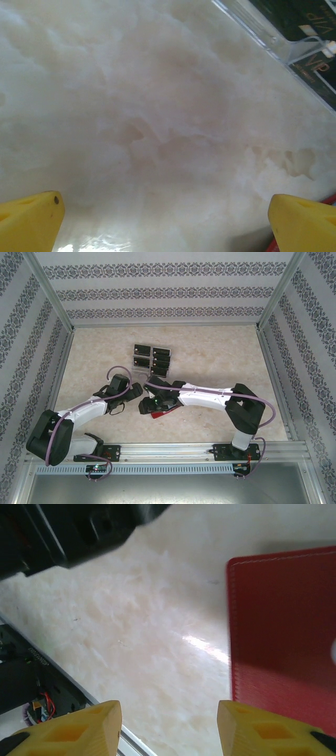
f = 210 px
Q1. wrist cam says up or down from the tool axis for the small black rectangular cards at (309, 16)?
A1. In the picture, up.

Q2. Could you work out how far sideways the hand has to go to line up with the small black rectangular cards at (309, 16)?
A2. My estimate is 3.5 inches to the right.

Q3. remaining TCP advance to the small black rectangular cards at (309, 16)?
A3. About 3.0 inches.

